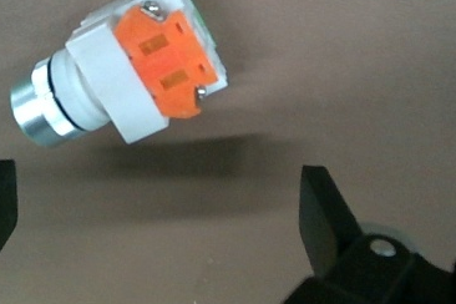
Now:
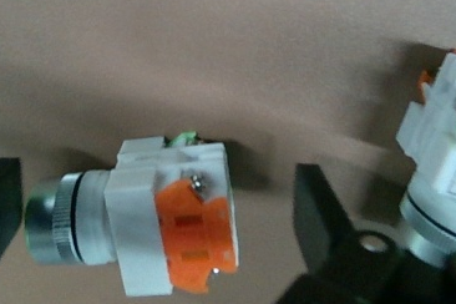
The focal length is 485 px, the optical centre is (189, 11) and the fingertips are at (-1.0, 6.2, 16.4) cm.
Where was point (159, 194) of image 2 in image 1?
[116, 29]
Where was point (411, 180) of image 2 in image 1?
out of view
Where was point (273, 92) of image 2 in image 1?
out of view
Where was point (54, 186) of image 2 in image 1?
[31, 77]
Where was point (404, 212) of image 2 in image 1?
out of view
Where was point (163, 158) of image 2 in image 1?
[118, 5]
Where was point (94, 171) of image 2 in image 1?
[61, 50]
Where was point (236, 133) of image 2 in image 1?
out of view
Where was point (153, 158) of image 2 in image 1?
[110, 11]
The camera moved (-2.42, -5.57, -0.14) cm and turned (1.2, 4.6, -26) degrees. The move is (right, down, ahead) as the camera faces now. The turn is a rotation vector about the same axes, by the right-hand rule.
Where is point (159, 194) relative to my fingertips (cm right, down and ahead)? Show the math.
Same point in image 1: (116, 29)
Lens distortion: small
Corrected for the turn = (116, 29) rotated by (-1.2, -4.6, 26) degrees = (74, -4)
Shift in y = -4 - 194 = -198 px
Pixels from centre = -4 - 11 = -15 px
Depth = (focal length · move down - pixels from centre · move ahead) / shift = (485 · (-5.57) - (-15) · (-0.14)) / (-198) = (-2701.45 - 2.1) / (-198) = -2703.55 / (-198) = 13.7 cm
Right of the camera = (x - centre x) · depth / focal length = (159 - 189) · 13.7 / 485 = -0.8 cm
Down from the camera = (y - centre y) · depth / focal length = (194 - 11) · 13.7 / 485 = 5.2 cm
Offset = (right, down, depth) - fingertips = (-0.8, 5.2, 13.7) - (-1.0, 6.2, 16.4) = (0.2, -1.0, -2.7) cm
Between the fingers? maybe
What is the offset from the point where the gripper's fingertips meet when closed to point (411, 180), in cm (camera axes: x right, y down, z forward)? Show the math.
Same point in image 1: out of view, so can't triangulate
Depth by eye ≈ 14.6 cm
Right of the camera = (x - centre x) · depth / focal length = (411 - 189) · 14.6 / 485 = 6.7 cm
Down from the camera = (y - centre y) · depth / focal length = (180 - 11) · 14.6 / 485 = 5.1 cm
Offset = (right, down, depth) - fingertips = (6.7, 5.1, 14.6) - (-1.0, 6.2, 16.4) = (7.7, -1.1, -1.8) cm
Between the fingers? no
